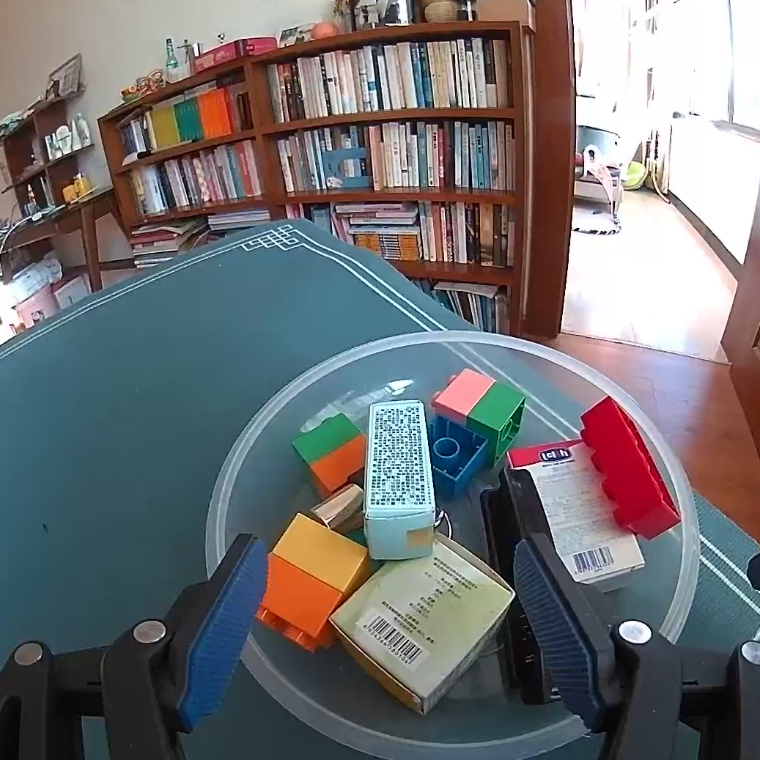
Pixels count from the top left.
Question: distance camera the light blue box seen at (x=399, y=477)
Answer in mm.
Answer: The light blue box seen at (x=399, y=477) sits about 153 mm away.

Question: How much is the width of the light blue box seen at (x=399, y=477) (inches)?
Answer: About 0.9 in.

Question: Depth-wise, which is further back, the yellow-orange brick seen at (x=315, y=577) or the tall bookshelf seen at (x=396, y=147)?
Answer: I'd go with the tall bookshelf.

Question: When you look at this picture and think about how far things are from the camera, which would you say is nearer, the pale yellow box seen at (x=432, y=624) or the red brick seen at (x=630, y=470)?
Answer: The pale yellow box is the nearer one.

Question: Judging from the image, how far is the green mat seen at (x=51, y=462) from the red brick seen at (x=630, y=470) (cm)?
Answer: Roughly 36.4 cm in a straight line.

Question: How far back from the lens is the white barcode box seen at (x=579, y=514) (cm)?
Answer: Looks like 18.1 cm.

